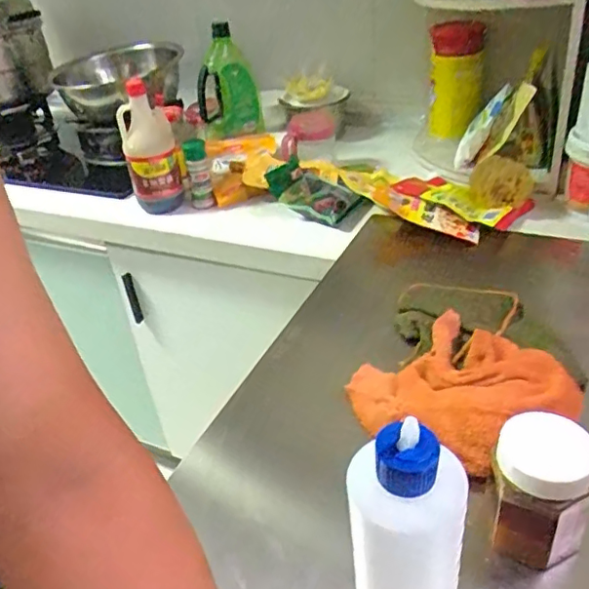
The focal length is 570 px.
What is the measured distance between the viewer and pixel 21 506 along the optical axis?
0.272 metres

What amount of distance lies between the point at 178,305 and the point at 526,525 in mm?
771

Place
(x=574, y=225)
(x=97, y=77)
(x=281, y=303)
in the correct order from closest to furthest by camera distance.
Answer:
(x=574, y=225)
(x=281, y=303)
(x=97, y=77)

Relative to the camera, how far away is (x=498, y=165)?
901 millimetres

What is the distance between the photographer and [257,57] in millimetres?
1229

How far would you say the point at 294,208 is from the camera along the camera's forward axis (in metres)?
0.944

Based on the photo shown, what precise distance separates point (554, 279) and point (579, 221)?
101 mm

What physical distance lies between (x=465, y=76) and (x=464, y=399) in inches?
30.31

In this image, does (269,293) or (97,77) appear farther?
(97,77)

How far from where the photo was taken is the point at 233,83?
104.7 centimetres

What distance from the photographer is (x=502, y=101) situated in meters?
0.985

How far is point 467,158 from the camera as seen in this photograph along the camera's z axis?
1047 mm

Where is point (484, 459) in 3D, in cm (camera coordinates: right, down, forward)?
(16.4, 14.3, 49.5)

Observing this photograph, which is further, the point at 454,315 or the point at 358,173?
the point at 358,173

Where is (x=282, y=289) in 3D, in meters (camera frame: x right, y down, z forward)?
(-0.020, -0.009, 0.925)

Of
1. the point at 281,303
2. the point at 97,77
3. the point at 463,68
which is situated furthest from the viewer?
the point at 97,77

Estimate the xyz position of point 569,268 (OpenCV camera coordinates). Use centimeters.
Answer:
(42.6, -4.0, 89.1)

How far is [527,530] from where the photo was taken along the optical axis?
42.2 cm

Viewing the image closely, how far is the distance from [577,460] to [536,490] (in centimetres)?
3.5

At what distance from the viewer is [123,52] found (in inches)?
48.08

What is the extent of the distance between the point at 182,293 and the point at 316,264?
0.990 ft

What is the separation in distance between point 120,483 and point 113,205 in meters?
0.874

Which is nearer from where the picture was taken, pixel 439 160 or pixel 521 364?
pixel 521 364
